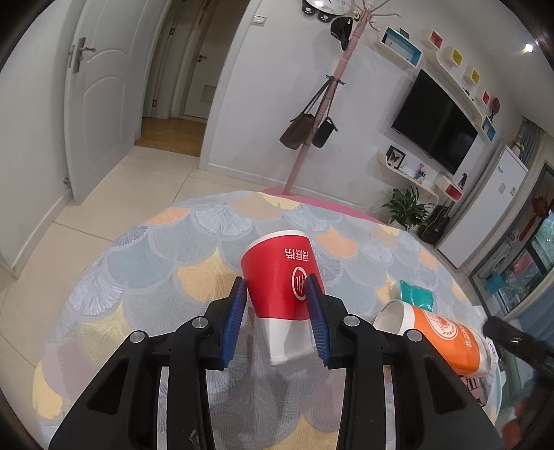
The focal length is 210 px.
[request] What distance separates the red paper cup at (282, 277) from the camera?
[reply] About 4.5 inches.
[request] The spot at (366, 302): more than 18 inches from the lens or not?
[reply] No.
[request] What's the range from the camera to the spot at (148, 86)?
[reply] About 77.1 inches.
[request] Ranking the spot at (452, 260) and the spot at (216, 242) by distance from the camera, which comes out farther?
[reply] The spot at (452, 260).
[request] The spot at (257, 99) and the spot at (109, 323): which is further from the camera?
[reply] The spot at (257, 99).
[request] How much distance separates the camera from the spot at (113, 115)?
[reply] About 41.6 inches.
[request] distance from the spot at (113, 115) to the red paper cup at (282, 277)?
[reply] About 69.7 inches.
[request] Measure the spot at (366, 302) to the spot at (109, 323), straight line.
[reply] About 9.0 inches.
